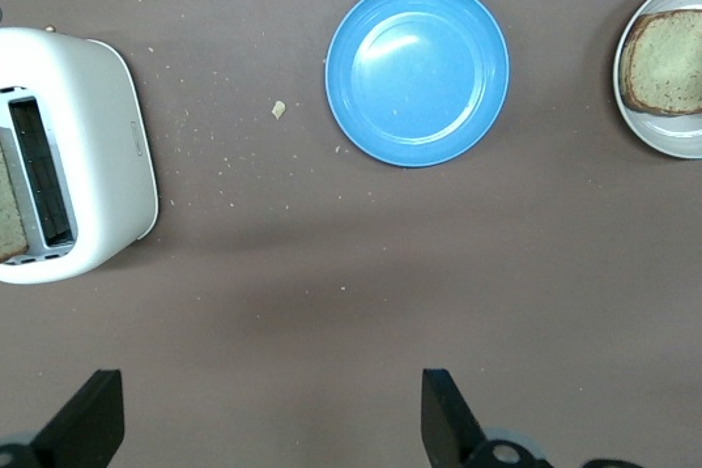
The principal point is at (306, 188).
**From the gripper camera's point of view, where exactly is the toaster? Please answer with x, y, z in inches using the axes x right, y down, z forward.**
(-8.2, -3.2, 16.6)

